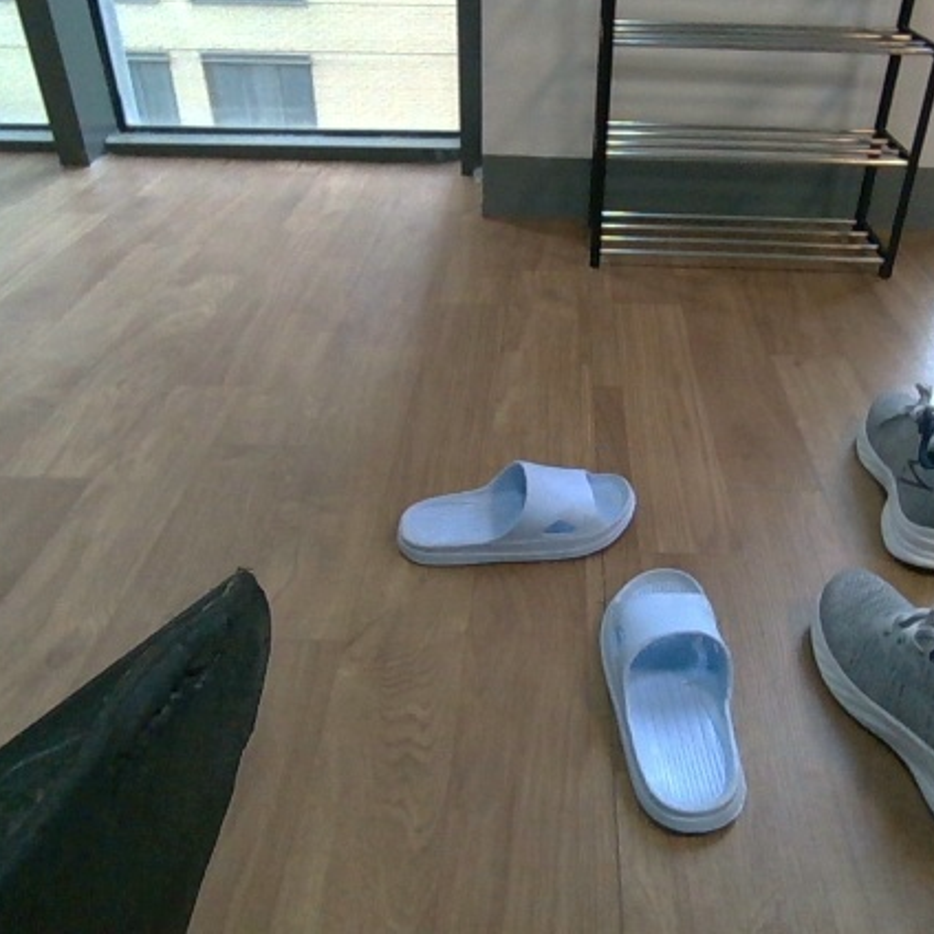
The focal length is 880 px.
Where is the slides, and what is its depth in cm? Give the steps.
Pixel: (672, 694)
Opposite edges: (618, 716), (732, 689)
Apparent size = √((732 - 618)² + (716 - 689)²) = 117 px
Actual size ≈ 9.0 cm
Depth = focal length × actual size / apparent size = 880 × 9.0 / 117 = 67.7 cm
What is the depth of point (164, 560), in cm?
83.0
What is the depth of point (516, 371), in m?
1.137
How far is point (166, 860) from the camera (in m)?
0.080
